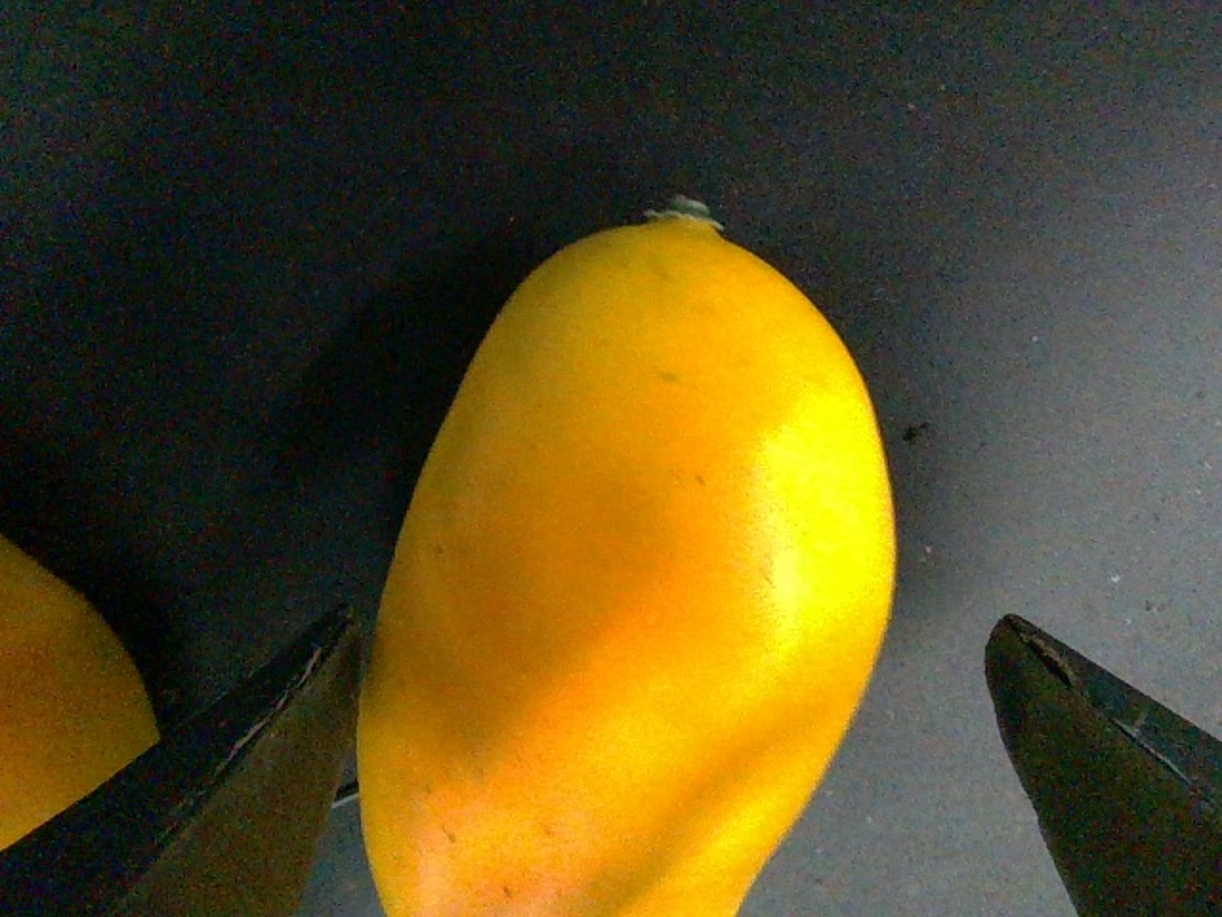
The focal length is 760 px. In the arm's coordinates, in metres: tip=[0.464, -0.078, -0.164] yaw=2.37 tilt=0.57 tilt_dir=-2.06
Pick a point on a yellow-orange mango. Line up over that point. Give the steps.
Yellow-orange mango: at (631, 554)
Spot straight below the gripper: (671, 638)
Offset right in the picture ≈ -0.003 m
Offset up in the picture ≈ 0.013 m
Picture right, in the arm's axes = (cos(yaw), sin(yaw)) = (cos(2.37), sin(2.37)) = (-0.717, 0.697)
Picture up, in the arm's axes = (-sin(yaw), cos(yaw)) = (-0.697, -0.717)
Move = offset right · picture right + offset up · picture up = -0.003 · (-0.717, 0.697) + 0.013 · (-0.697, -0.717) = (-0.007, -0.011) m
New position = tip + move = (0.464, -0.078) + (-0.007, -0.011) = (0.457, -0.089) m
Length of the move = √((-0.007)² + (-0.011)²) = 0.013 m
Lined up to begin with (within 0.02 m)? 0.013 < 0.02, so yes
